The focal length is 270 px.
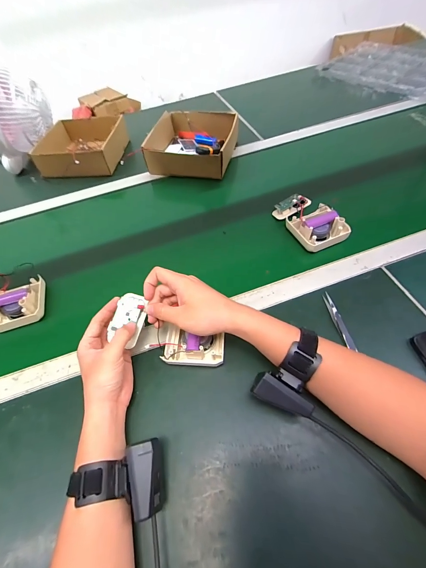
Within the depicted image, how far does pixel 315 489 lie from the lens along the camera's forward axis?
31.5 centimetres

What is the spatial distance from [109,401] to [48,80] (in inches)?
96.96

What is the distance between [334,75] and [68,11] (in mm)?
1950

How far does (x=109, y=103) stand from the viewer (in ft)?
5.077

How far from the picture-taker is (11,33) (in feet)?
5.364

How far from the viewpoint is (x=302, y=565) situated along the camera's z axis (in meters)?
0.284

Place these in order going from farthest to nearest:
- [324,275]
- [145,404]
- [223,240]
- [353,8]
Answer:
[353,8], [223,240], [324,275], [145,404]

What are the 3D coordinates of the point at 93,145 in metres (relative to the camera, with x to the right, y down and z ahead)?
(-0.357, -0.412, 0.787)

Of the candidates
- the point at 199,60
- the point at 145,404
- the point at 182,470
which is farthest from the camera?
the point at 199,60

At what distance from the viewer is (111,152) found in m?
0.686

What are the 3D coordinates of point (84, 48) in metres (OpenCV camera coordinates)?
(-0.922, -1.678, 1.882)

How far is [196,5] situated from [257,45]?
505mm

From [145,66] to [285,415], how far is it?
8.629 feet

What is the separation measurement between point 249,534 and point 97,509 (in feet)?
0.549

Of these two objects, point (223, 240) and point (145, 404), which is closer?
point (145, 404)

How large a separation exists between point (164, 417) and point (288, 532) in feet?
0.613

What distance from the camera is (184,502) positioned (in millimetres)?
316

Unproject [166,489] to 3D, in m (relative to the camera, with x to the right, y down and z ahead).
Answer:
(-0.057, 0.246, 0.323)

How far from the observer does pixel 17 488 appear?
0.330 metres

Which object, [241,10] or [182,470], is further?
[241,10]

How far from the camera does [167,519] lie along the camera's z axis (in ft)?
1.003

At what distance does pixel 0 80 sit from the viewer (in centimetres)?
62.4

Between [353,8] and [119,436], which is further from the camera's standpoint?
[353,8]
